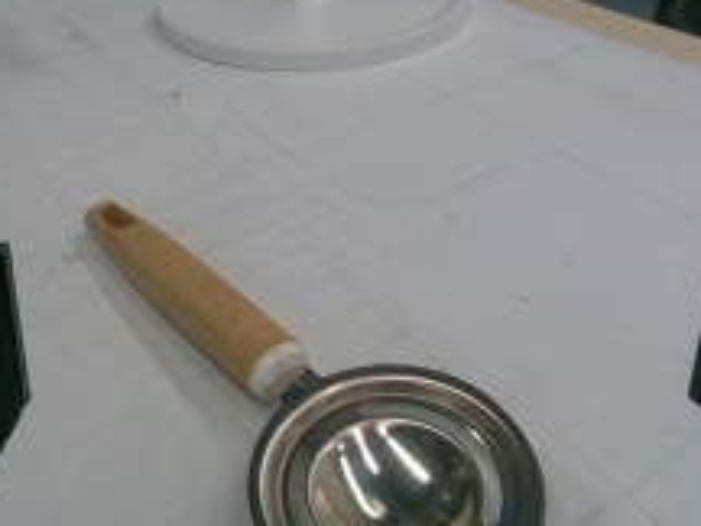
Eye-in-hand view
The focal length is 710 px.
- How much larger is the depth of point (608, 160) than that of point (618, 433) in centimeters?
= 11.7
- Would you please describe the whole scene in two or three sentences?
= A kitchen utensil with a light wooden handle and a shiny round metal head lies on a white surface marked with faint lines and small specks. Behind it, at the top of the view, is part of a round white base, and dark gripper parts show at the left and right edges.
- For the log: distance between point (186, 394) and the ladle at (397, 491) in centimeters?
= 7.4
- In this photo, does the ladle at (397, 491) lie less than 7.1 cm from the point the shot was taken from?
= nope
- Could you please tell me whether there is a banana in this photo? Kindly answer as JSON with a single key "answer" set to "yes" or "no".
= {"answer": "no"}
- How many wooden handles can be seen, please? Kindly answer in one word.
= One
